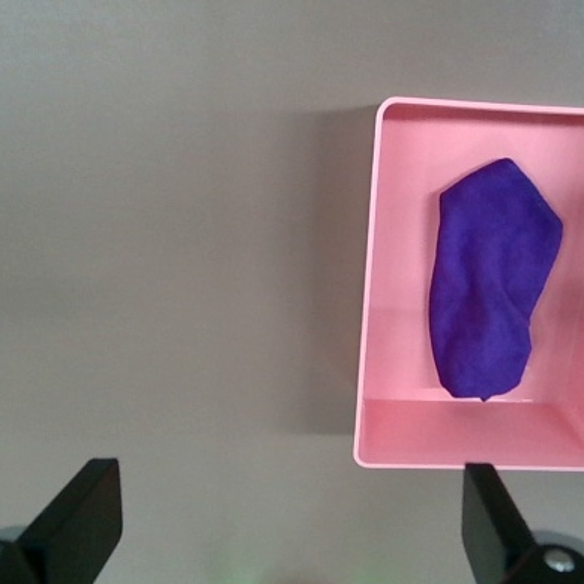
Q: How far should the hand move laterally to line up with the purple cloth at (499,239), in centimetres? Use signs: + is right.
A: 16.4
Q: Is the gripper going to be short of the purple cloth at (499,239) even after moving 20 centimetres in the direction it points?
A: Yep
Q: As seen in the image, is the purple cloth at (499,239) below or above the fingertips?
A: Above
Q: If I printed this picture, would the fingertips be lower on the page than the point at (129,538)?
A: Nope
